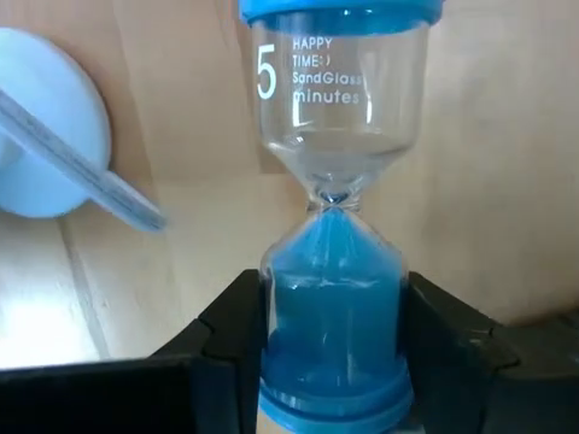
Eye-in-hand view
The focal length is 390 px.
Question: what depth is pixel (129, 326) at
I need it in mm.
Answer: 176 mm.

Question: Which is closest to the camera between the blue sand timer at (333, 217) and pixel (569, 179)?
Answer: The blue sand timer at (333, 217).

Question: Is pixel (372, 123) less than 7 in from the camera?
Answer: Yes.

